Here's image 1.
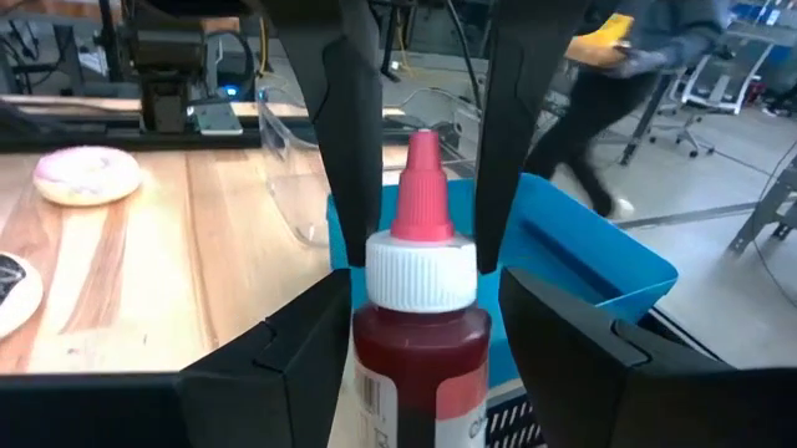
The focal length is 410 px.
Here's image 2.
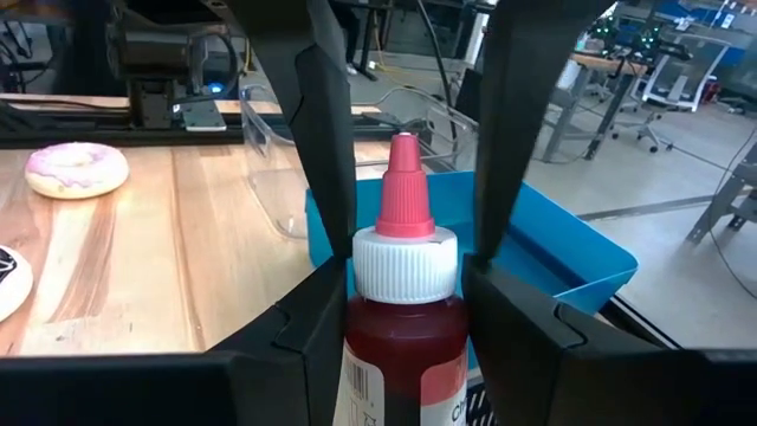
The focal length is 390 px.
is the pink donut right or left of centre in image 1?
Left.
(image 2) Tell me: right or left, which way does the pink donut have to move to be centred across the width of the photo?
Right.
